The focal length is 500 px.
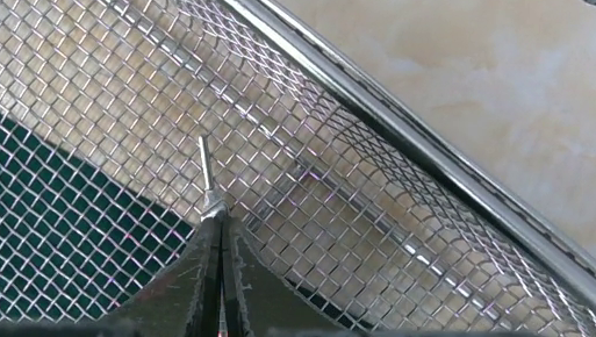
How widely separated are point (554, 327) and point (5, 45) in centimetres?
19.3

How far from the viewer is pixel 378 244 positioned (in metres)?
0.158

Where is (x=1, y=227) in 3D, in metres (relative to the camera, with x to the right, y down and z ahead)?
(-0.100, 0.020, 0.159)

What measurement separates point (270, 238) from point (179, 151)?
0.130 feet

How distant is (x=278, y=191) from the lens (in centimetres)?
15.7

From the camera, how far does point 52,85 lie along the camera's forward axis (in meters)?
0.156

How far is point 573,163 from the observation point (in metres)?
0.156

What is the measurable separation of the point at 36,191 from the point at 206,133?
6.1 centimetres

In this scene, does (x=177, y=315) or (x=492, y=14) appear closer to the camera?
(x=177, y=315)

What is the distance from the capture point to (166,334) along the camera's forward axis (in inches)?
2.64

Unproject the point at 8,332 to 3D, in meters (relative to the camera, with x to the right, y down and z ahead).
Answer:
(-0.019, 0.011, 0.031)

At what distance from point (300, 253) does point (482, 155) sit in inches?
2.44

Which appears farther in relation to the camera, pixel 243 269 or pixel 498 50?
pixel 498 50

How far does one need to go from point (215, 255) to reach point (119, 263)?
0.196 feet

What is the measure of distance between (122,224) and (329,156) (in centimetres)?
7.0

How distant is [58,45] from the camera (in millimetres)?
156

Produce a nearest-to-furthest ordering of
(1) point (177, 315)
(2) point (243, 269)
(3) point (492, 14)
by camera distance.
(1) point (177, 315) → (2) point (243, 269) → (3) point (492, 14)

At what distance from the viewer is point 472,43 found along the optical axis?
0.510 ft

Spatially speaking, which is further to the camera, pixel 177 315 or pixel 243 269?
pixel 243 269

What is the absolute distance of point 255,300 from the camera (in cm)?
8.6

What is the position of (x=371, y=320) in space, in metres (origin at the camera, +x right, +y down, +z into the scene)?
(0.022, 0.046, 0.159)

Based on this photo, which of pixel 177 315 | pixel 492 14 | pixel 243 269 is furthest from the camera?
pixel 492 14

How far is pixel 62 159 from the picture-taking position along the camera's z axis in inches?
6.15
